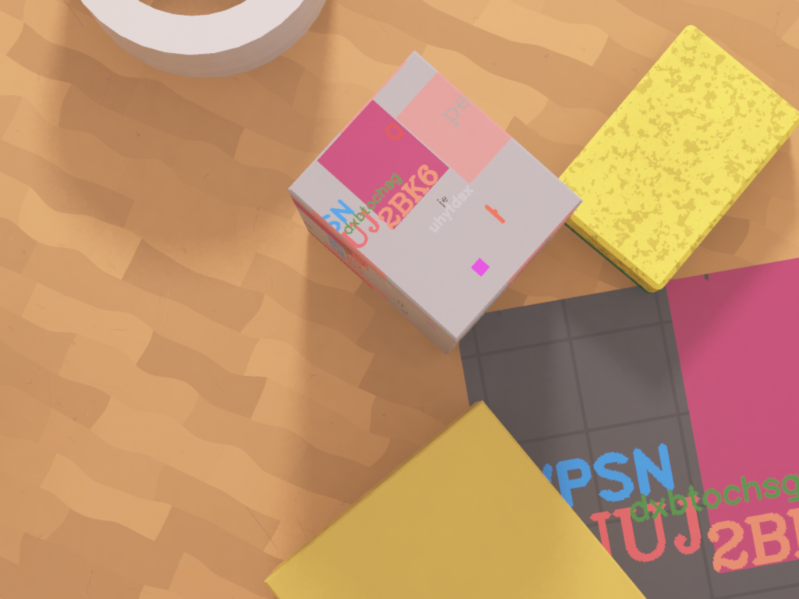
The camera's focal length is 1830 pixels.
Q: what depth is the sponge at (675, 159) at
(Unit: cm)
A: 70.4 cm
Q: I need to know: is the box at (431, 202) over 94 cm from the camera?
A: No
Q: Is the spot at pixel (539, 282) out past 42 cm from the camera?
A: Yes
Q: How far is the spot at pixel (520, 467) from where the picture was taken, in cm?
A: 65.9 cm
